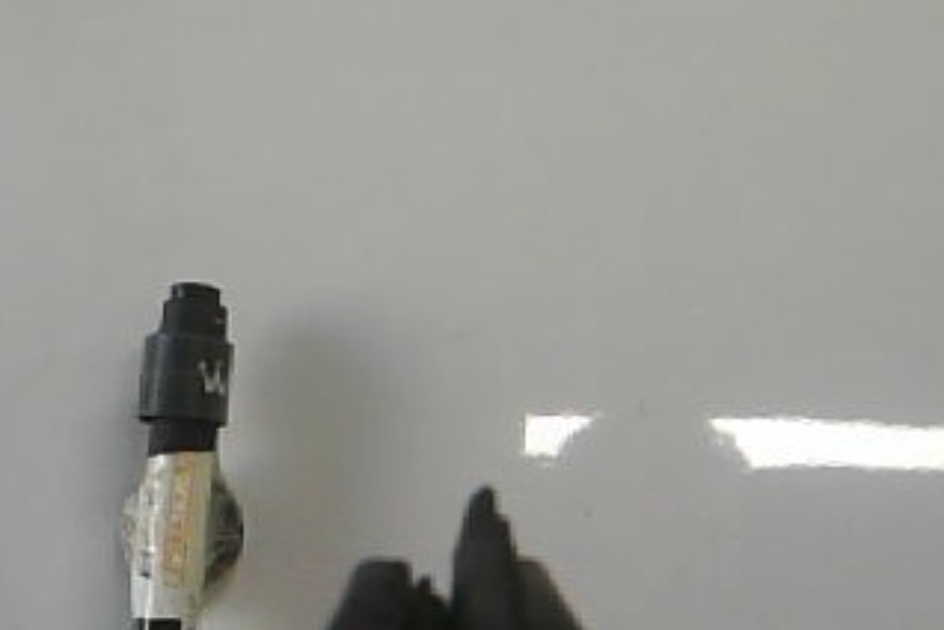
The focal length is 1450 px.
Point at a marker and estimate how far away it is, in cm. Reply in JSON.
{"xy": [179, 515], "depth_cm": 34.7}
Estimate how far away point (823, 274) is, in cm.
38.4
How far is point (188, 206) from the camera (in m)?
0.382
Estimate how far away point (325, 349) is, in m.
0.377
